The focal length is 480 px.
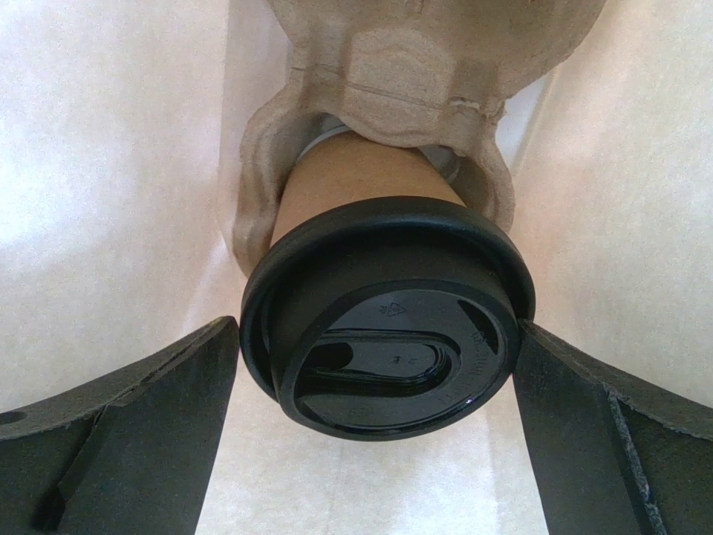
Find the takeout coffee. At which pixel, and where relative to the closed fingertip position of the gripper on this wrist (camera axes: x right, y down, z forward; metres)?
(385,346), offset (0.002, 0.001, -0.018)

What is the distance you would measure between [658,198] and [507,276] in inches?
4.67

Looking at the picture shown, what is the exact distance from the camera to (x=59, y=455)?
6.7 cm

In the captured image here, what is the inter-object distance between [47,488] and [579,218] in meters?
0.22

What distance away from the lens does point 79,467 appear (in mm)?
72

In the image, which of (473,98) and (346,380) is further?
(473,98)

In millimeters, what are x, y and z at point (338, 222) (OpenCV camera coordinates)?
(-4, -11, 124)

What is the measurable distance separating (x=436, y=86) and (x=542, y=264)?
0.11 meters

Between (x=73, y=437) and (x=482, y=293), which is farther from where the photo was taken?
(x=482, y=293)

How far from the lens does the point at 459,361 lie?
0.442 ft

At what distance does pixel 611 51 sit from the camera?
176mm

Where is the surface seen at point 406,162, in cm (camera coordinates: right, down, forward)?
(1.7, -3.5, 16.2)

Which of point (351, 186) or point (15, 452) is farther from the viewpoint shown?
point (351, 186)

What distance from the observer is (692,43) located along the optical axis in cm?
17.0

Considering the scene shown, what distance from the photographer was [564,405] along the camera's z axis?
104 mm

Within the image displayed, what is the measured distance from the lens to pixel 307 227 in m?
0.13

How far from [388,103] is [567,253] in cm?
12.2

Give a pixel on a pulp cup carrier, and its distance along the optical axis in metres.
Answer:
(408,67), 0.159 metres

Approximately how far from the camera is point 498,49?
6.38 inches
